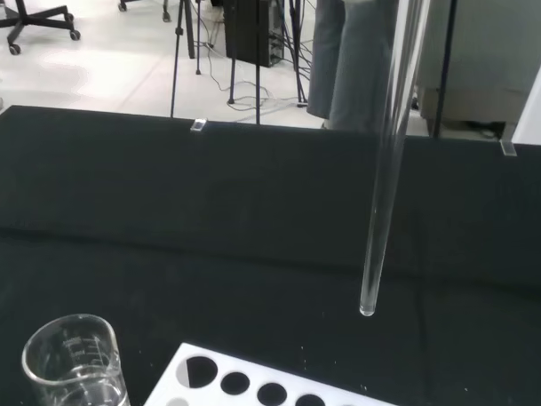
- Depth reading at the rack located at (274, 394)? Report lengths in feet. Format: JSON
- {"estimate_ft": 1.3}
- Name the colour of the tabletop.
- Black
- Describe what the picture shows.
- A clear glass tube or rod hangs upright over a black tabletop with a glass beaker and a white rack with round holes, while a person's legs, stands and cables are visible behind.
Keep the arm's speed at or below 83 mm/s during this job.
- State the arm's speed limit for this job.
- 83 mm/s
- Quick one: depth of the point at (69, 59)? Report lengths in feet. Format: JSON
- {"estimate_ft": 10.0}
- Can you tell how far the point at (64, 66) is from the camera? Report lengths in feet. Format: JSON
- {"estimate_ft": 9.7}
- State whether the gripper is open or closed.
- The gripper's jaws aren't visible in the photo, so I can't tell.
